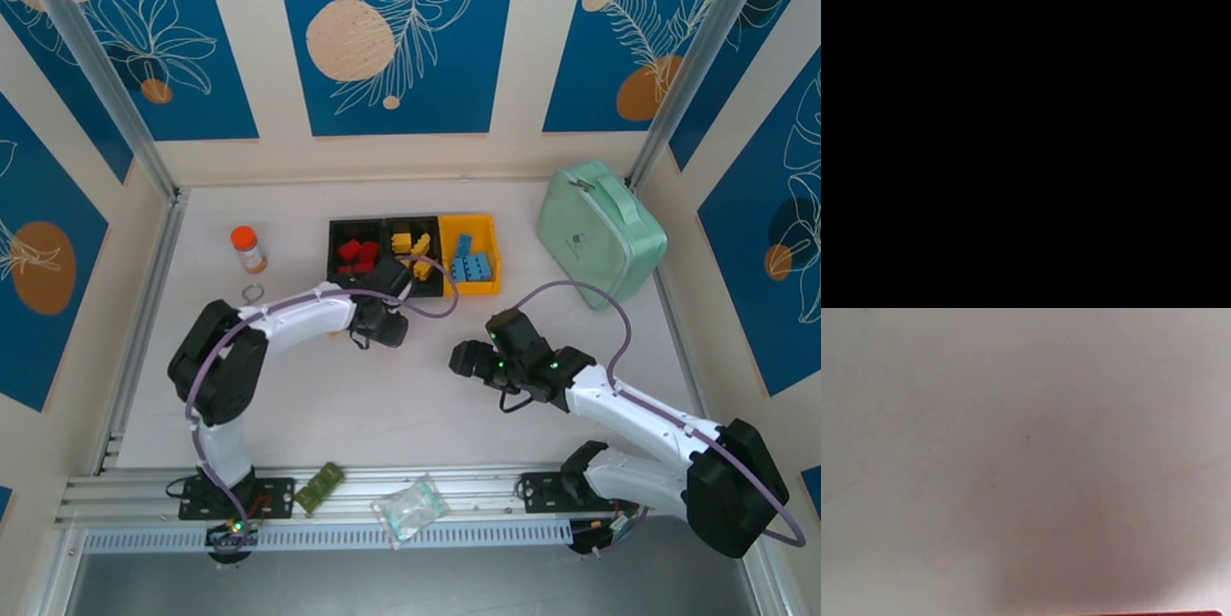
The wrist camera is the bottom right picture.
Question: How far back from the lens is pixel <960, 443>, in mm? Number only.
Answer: 124

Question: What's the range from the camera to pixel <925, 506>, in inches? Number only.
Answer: 5.0

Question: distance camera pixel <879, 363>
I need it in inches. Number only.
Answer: 4.8

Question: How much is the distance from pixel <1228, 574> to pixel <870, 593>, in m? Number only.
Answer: 0.073

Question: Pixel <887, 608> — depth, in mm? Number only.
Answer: 132

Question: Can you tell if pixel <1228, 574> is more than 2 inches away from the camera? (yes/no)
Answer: yes

